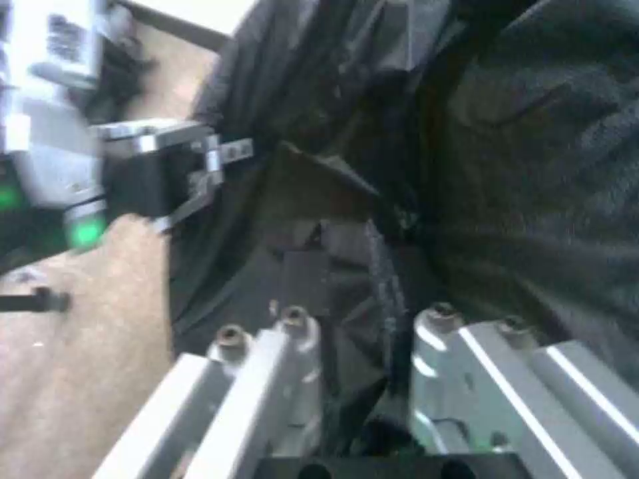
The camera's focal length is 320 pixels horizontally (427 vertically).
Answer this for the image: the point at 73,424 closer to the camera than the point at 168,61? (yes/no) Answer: yes
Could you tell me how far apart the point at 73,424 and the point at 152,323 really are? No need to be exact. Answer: approx. 18 cm
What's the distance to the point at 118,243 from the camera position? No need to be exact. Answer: approx. 72 cm
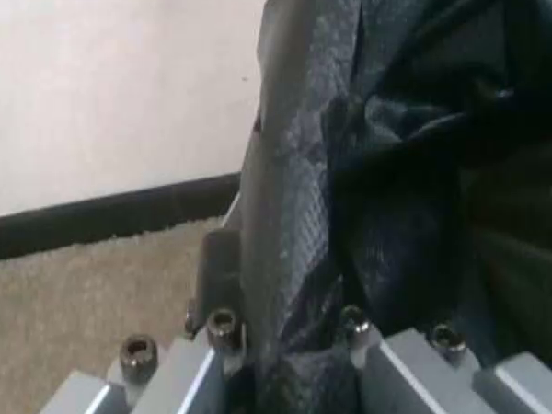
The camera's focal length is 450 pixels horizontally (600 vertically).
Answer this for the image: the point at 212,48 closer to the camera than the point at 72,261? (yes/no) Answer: yes
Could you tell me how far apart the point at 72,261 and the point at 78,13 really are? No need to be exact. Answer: approx. 25 cm
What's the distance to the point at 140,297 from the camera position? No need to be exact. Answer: approx. 53 cm
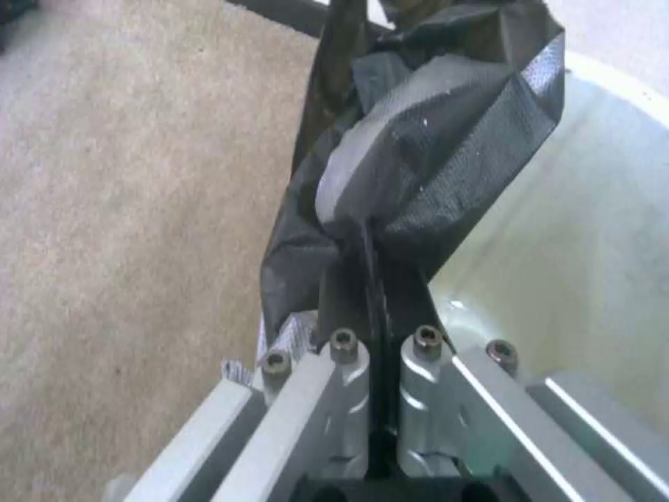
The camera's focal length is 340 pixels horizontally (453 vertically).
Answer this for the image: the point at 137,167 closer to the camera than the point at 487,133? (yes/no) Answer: no
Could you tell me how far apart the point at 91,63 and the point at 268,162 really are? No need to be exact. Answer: approx. 40 cm
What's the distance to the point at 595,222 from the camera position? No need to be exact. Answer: approx. 25 cm
